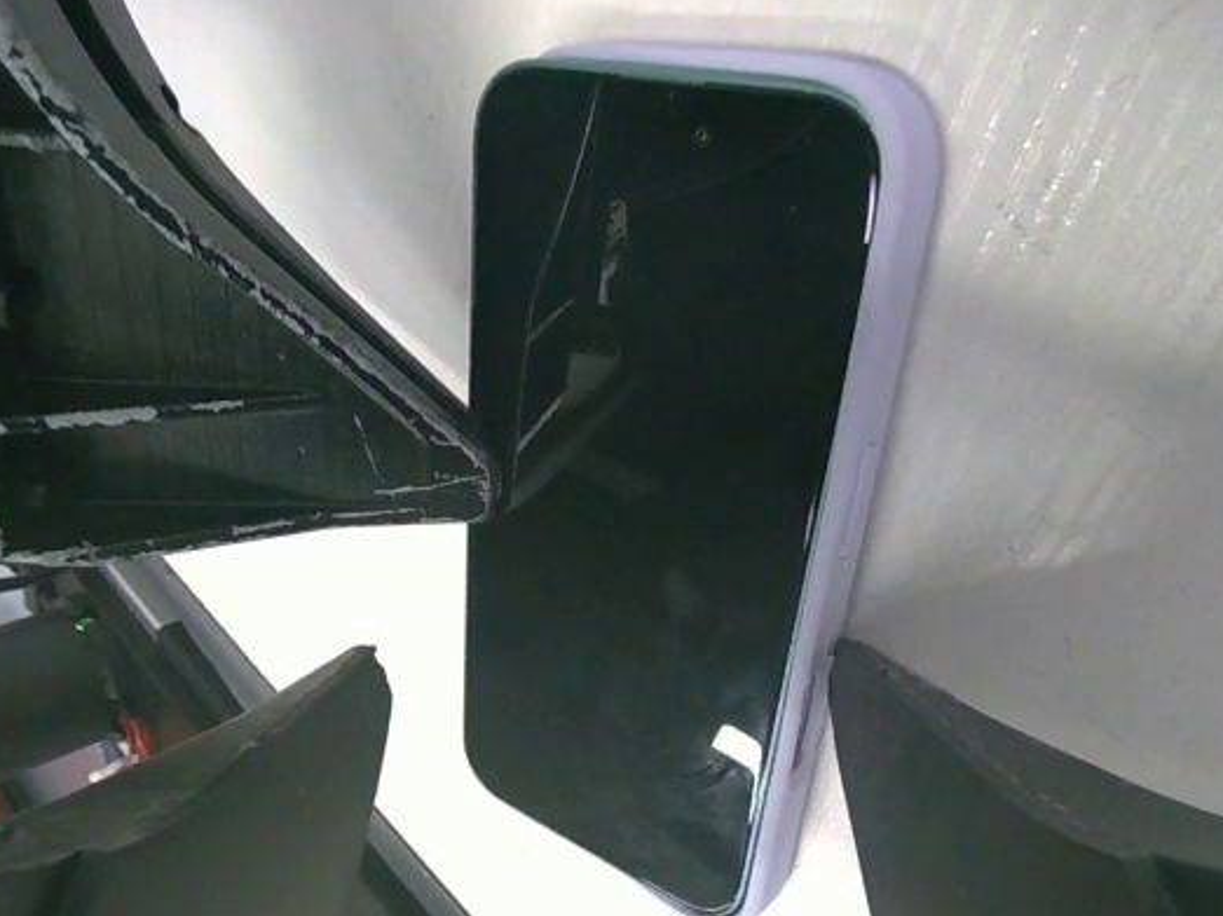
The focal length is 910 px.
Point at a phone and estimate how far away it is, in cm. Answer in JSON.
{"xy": [704, 216], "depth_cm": 13.6}
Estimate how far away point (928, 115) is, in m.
0.122
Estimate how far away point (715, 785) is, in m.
0.166
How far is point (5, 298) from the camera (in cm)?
12.5
